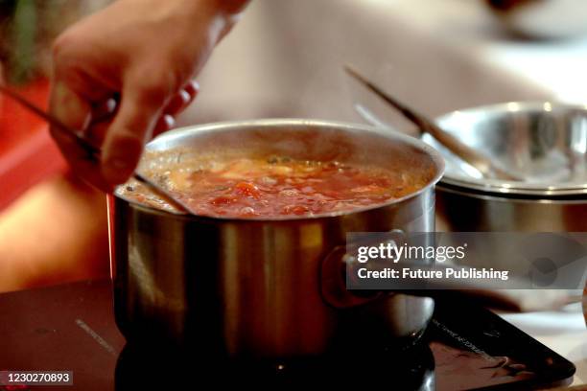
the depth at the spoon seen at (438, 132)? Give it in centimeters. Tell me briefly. I'd say 95.1cm.
